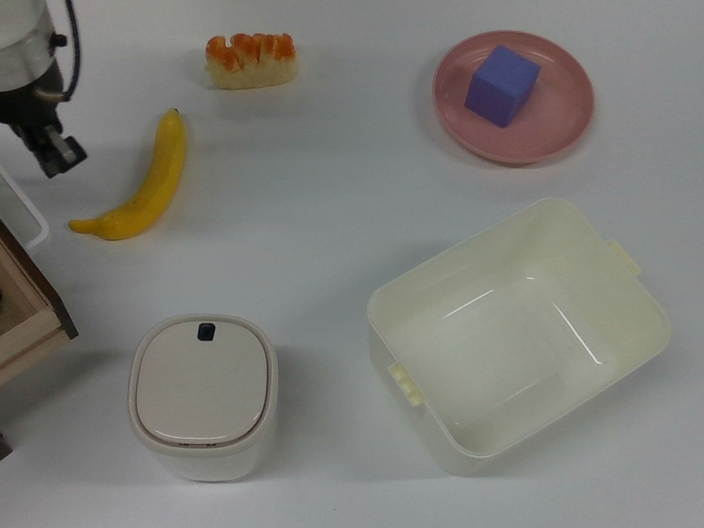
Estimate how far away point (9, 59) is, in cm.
59.1
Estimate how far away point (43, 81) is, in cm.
64.4
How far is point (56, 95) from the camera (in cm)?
67.3
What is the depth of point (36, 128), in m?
0.69
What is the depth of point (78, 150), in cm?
71.1
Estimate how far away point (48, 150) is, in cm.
75.4
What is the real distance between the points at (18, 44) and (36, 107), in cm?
8.3
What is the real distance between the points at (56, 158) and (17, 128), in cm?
3.9
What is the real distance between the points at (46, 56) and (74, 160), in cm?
11.3
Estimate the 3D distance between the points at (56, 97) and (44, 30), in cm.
8.1
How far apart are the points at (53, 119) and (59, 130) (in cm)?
1.6
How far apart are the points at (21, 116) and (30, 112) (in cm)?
0.8
